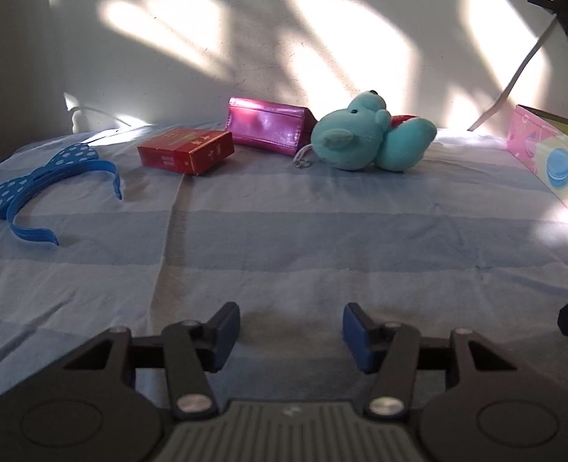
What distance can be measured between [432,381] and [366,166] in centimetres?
22.2

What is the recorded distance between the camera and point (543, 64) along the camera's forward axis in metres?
0.35

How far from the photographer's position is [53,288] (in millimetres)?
176

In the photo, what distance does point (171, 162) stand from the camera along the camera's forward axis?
0.952 ft

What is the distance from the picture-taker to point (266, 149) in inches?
13.24

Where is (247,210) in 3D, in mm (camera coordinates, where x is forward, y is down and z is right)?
(245, -15, -28)

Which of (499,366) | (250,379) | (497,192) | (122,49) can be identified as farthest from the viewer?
(122,49)

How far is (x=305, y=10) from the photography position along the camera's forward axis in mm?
346

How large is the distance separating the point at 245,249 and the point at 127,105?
0.36 meters

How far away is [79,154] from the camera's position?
12.62 inches

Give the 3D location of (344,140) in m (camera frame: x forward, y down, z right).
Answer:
(0.257, -0.074, 0.049)

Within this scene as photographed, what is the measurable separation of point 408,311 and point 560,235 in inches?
7.57

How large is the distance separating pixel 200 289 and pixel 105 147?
0.981ft

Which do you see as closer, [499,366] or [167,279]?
[499,366]

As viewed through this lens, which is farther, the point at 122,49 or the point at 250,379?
the point at 122,49

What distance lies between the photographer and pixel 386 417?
5.6cm

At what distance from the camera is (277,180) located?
0.926 feet
